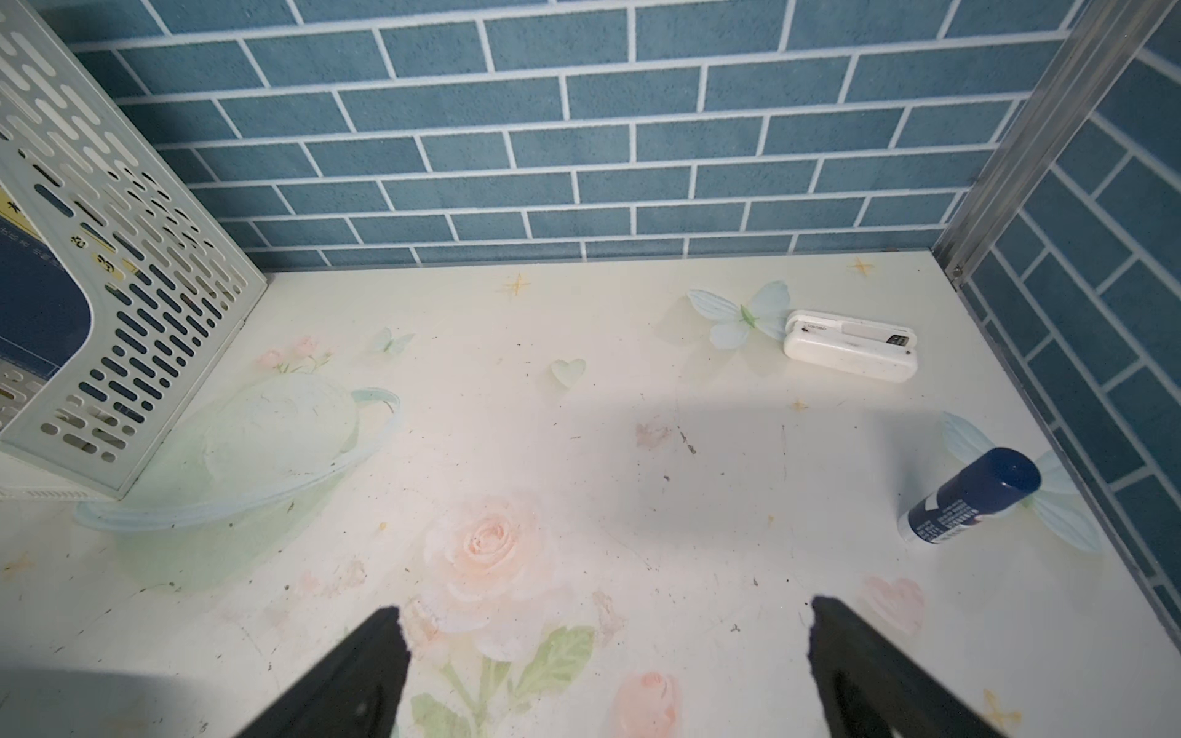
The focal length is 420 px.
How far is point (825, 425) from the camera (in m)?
0.354
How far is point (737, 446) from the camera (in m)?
0.349
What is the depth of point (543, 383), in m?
0.400
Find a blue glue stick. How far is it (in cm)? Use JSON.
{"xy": [998, 480], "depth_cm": 22.4}
